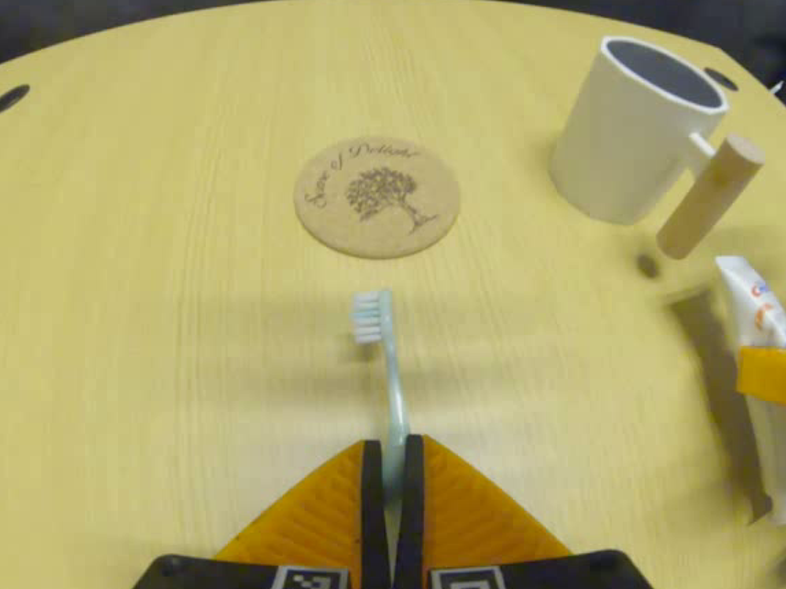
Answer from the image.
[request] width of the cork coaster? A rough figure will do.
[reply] 9 cm
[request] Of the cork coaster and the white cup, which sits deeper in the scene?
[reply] the cork coaster
